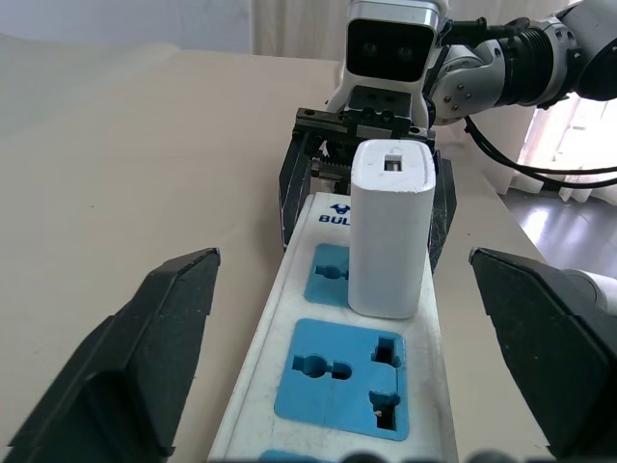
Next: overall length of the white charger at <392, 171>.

It comes to about 54 millimetres.

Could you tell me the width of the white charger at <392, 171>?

Close to 21 millimetres.

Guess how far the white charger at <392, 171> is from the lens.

I'd estimate 103 millimetres.

